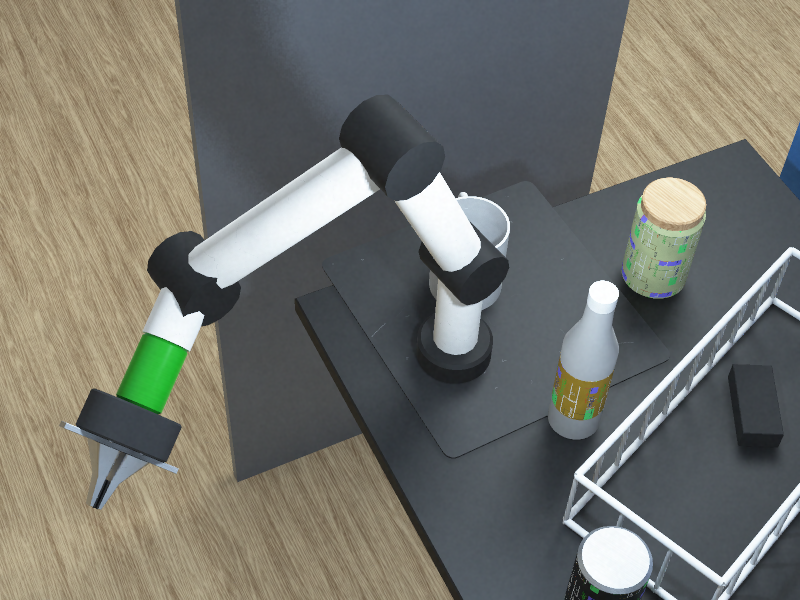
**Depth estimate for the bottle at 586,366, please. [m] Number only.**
1.43

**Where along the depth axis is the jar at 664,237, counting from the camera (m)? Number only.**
1.58

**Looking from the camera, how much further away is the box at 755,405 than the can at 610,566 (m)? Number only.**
0.22

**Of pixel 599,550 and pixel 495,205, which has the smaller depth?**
pixel 599,550

